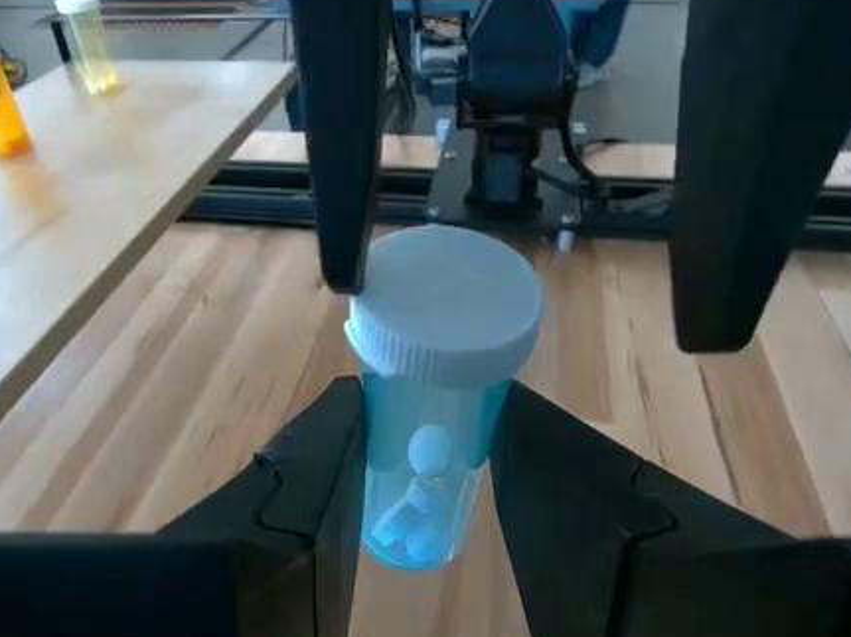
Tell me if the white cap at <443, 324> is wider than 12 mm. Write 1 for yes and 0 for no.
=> 1
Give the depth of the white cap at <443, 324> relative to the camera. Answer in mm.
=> 85 mm.
